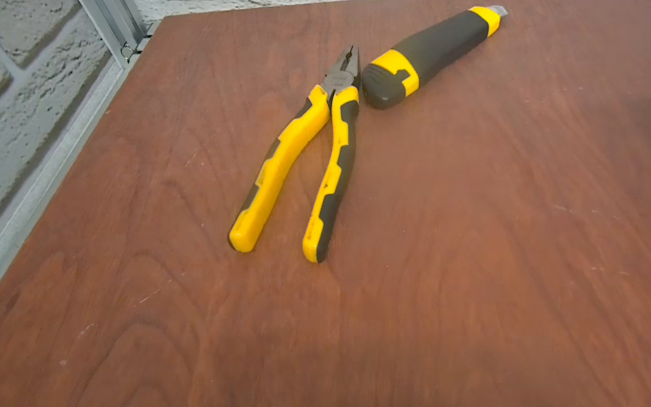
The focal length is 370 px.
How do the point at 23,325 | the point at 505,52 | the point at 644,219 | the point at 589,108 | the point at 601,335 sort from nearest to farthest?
the point at 601,335 < the point at 644,219 < the point at 23,325 < the point at 589,108 < the point at 505,52

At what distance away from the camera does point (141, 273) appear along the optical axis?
208 mm

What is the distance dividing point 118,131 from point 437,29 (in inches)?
9.79

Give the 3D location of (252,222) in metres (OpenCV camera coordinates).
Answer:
(-0.035, 0.010, 0.195)

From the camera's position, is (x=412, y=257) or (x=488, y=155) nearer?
(x=412, y=257)

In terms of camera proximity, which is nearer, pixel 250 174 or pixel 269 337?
pixel 269 337

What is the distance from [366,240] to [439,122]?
99mm

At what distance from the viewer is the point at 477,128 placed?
23.0 cm

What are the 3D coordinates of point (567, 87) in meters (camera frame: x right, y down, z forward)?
(0.172, -0.077, 0.240)

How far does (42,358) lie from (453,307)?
19.4cm

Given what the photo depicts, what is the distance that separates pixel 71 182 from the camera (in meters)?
0.271

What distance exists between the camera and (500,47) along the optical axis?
283 mm

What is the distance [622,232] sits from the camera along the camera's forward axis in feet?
0.550

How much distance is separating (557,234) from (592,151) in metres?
0.067

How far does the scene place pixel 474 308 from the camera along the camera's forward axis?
160 mm

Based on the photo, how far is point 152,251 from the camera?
0.217 meters

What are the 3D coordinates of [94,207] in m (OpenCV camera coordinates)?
(-0.140, 0.003, 0.250)

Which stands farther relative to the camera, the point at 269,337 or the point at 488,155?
the point at 488,155

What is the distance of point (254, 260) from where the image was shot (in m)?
0.199

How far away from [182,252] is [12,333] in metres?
0.085

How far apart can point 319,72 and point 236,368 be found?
0.694ft

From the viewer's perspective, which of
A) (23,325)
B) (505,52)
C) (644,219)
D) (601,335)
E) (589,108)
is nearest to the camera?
(601,335)

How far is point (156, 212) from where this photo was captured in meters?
0.235
